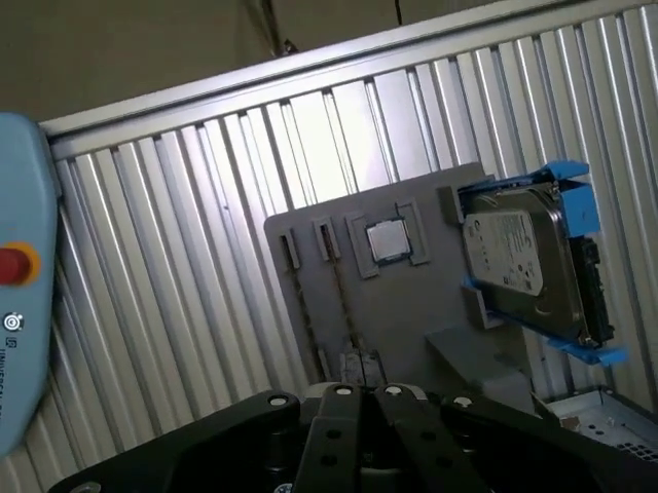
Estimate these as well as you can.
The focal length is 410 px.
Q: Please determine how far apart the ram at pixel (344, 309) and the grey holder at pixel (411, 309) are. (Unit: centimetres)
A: 6.2cm
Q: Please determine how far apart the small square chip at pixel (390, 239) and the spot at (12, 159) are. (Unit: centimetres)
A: 32.1cm
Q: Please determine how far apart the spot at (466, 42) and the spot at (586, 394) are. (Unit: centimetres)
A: 35.2cm
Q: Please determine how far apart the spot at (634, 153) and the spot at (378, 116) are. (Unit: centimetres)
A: 24.5cm
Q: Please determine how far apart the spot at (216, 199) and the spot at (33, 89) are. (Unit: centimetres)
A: 109.5cm
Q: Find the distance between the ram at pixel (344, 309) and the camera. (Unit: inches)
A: That's 14.7in.
